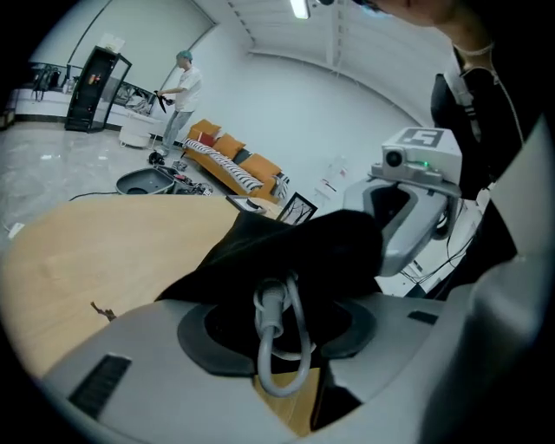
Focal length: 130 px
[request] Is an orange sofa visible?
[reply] yes
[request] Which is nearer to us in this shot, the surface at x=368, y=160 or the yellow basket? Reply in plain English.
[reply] I don't see any yellow basket in this image.
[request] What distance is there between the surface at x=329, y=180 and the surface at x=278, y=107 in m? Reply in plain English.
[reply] Just about 1.51 metres.
